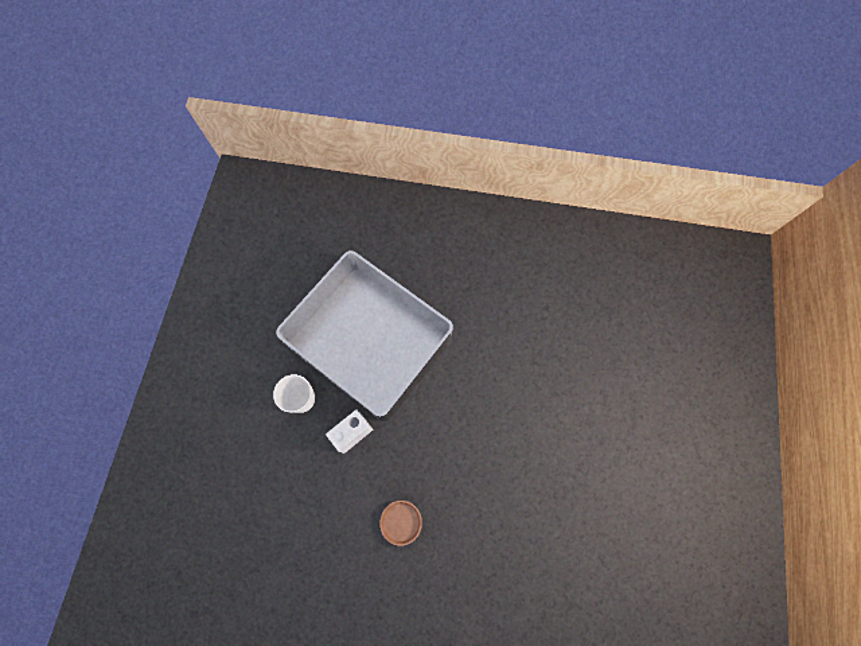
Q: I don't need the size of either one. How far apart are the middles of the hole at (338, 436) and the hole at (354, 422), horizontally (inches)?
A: 1.3 in
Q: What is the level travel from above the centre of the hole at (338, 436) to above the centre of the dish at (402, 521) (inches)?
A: 6.5 in
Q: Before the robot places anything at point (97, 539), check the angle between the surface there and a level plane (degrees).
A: 0°
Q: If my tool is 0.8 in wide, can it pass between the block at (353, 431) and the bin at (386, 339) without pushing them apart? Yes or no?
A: no
